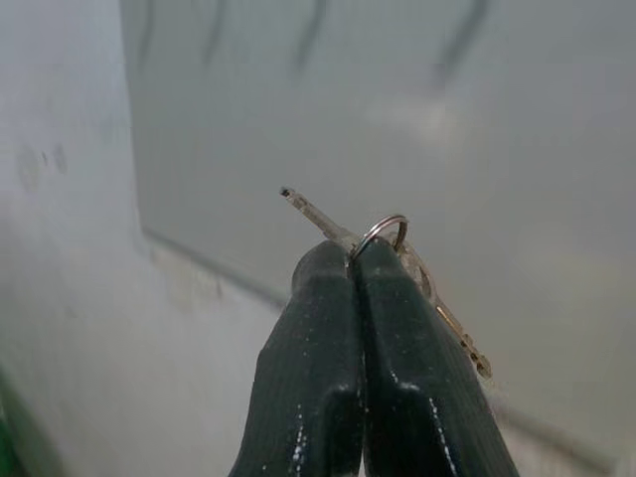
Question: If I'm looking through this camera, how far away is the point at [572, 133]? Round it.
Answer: Approximately 11 cm

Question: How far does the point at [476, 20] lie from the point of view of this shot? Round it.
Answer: Approximately 12 cm

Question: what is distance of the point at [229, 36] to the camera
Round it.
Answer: Approximately 19 cm

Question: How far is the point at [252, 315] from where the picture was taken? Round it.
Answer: Approximately 24 cm

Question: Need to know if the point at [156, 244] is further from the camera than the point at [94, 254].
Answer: Nope

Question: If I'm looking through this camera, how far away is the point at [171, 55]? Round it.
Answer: Approximately 23 cm

